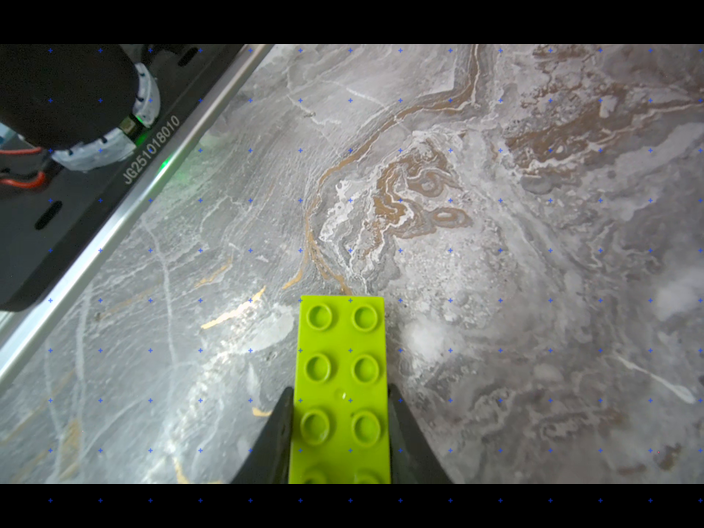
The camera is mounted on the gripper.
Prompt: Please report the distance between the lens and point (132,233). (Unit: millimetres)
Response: 122 mm, roughly.

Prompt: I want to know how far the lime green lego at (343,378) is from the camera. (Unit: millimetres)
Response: Somewhere near 79 mm.

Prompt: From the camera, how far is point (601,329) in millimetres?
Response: That's 101 mm.

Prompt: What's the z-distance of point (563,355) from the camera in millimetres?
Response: Close to 99 mm.

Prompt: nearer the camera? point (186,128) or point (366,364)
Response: I'd say point (366,364).

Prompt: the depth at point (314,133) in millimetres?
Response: The camera is 135 mm from point (314,133).

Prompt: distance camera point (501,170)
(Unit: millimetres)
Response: Point (501,170) sits about 123 mm away.

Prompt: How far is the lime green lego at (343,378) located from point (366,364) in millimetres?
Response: Straight line: 9 mm.

